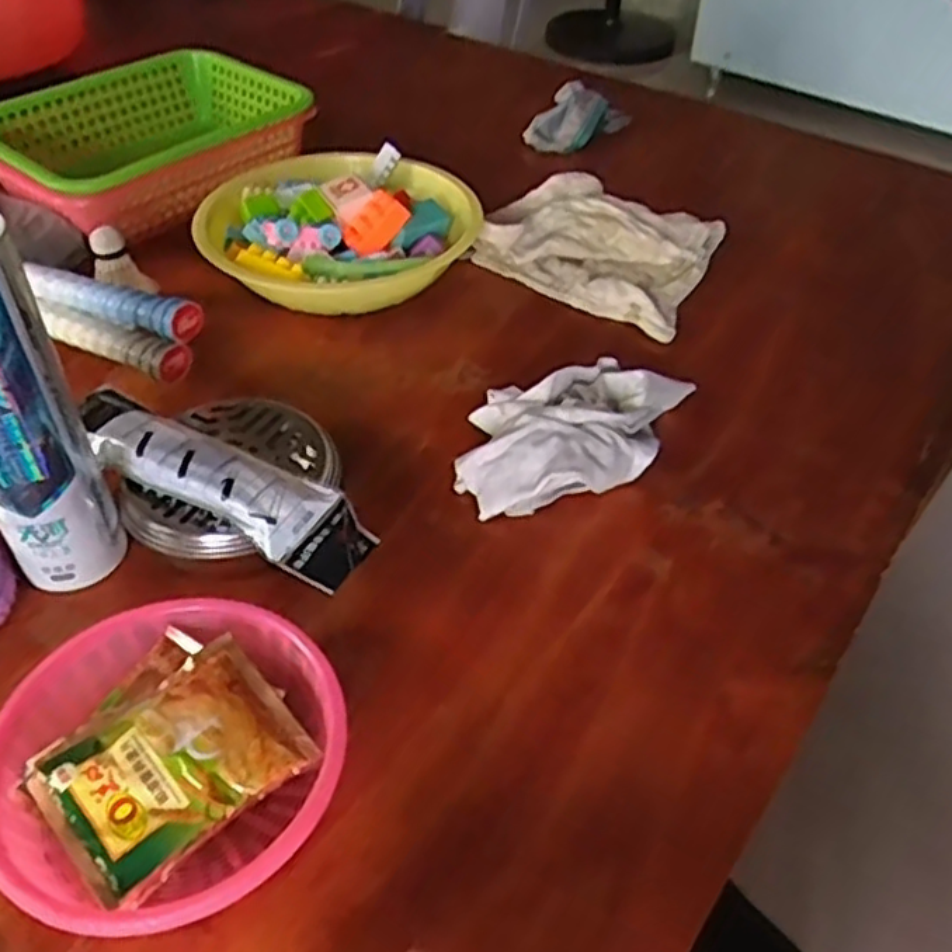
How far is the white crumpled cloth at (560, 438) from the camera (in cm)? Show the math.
Edge pixels: (455, 462), (695, 389)
True size ≈ 18.4 cm
Apparent size = √((695 − 455)² + (462 − 389)²) = 251 px
Focal length ≈ 850 px
Depth = focal length × true size ÷ apparent size = 850 × 18.4 ÷ 251 = 62.3 cm
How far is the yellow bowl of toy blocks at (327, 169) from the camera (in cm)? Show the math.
Edge pixels: (190, 226), (483, 226)
True size ≈ 27.0 cm
Apparent size = 483 − 190 = 293 px
Depth = focal length × true size ÷ apparent size = 850 × 27.0 ÷ 293 = 78.3 cm
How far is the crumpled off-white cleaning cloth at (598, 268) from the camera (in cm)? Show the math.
Edge pixels: (498, 209), (696, 287)
True size ≈ 20.4 cm
Apparent size = √((696 − 498)² + (287 − 209)²) = 213 px
Depth = focal length × true size ÷ apparent size = 850 × 20.4 ÷ 213 = 81.4 cm
